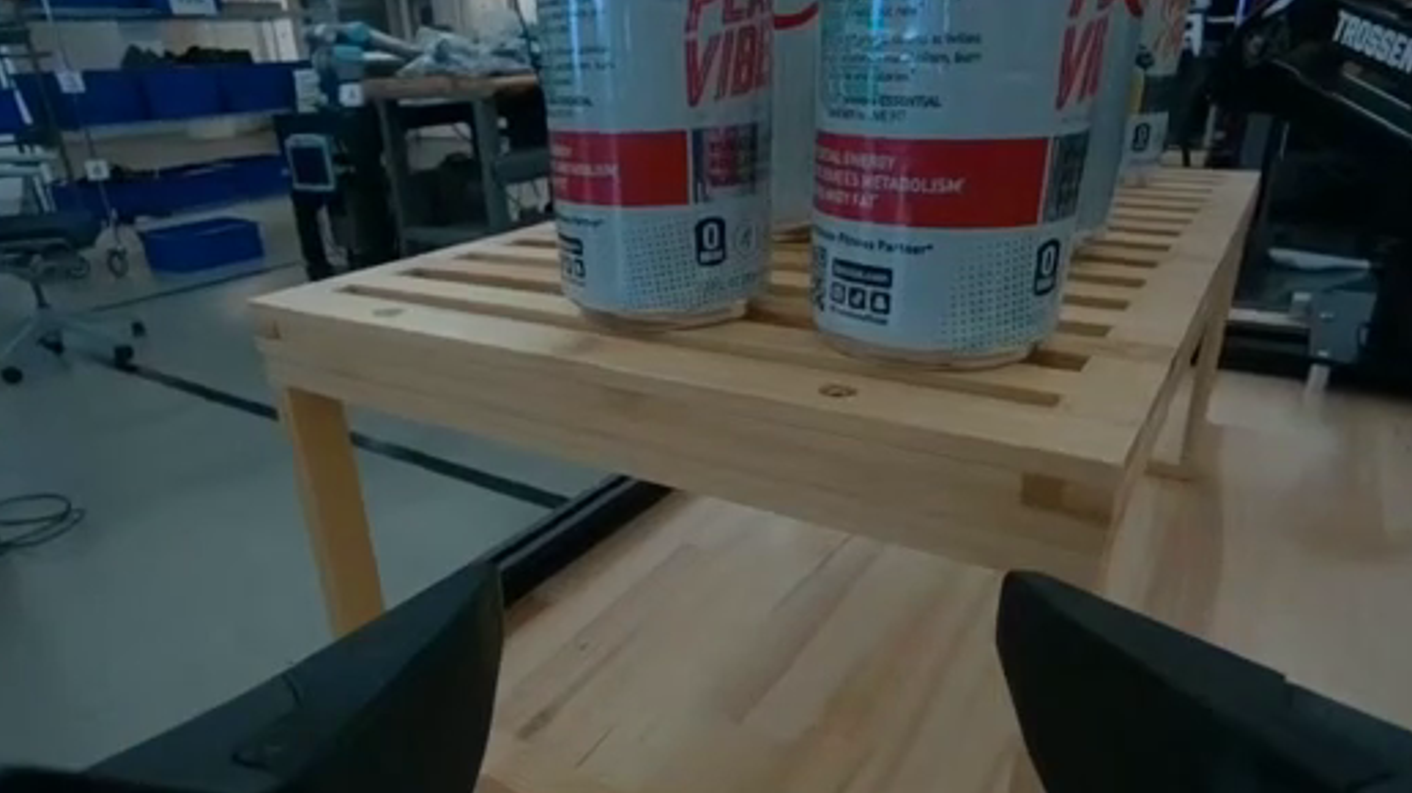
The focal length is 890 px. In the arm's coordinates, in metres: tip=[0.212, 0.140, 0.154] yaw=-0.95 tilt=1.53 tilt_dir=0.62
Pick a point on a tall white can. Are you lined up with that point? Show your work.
Tall white can: pixel (1164, 50)
Going straight down, the gripper lands: below the image
Gap right in the image ≈ 0.197 m
Gap up in the image ≈ 0.329 m
Image right, in the arm's axes = (cos(yaw), sin(yaw)) = (cos(-0.95), sin(-0.95)) = (0.582, -0.813)
Image up, in the arm's axes = (-sin(yaw), cos(yaw)) = (0.813, 0.582)
Move = gap right * image right + gap up * image up = 0.197 * (0.582, -0.813) + 0.329 * (0.813, 0.582) = (0.382, 0.031) m
Target = tip + move = (0.212, 0.140) + (0.382, 0.031) = (0.594, 0.171) m
Length of the move = sqrt(0.382^2 + 0.031^2) = 0.383 m
Lined up (within 0.02 m)? 0.383 >= 0.02, so no
